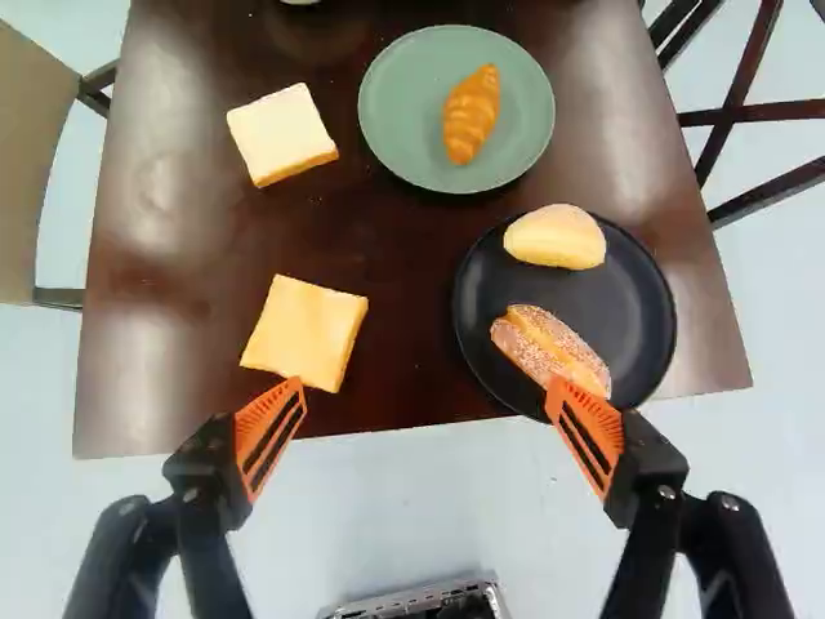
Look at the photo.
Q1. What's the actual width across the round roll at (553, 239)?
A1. 6.6 cm.

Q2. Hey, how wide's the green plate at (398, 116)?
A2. 25.9 cm.

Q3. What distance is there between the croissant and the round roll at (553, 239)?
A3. 18.6 cm.

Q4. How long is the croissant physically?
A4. 11.3 cm.

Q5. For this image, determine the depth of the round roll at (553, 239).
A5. 32.3 cm.

